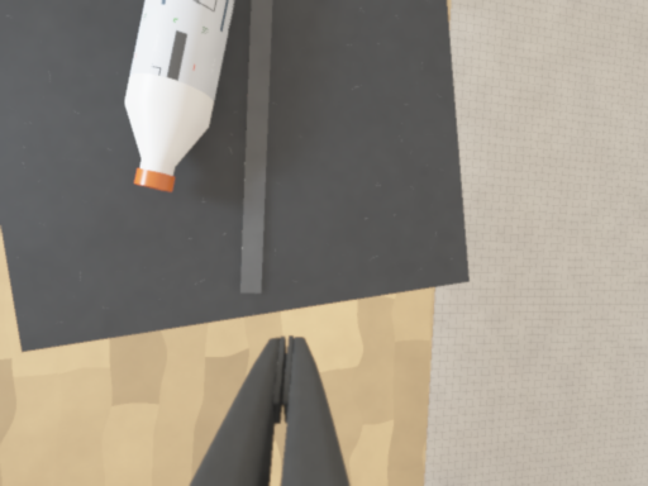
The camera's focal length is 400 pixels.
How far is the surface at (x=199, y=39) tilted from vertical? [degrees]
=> 60°
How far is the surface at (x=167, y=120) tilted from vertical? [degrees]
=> 61°
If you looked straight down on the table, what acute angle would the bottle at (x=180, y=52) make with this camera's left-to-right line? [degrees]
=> 78°
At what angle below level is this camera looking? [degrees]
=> 77°
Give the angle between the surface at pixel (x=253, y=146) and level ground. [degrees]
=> 0°
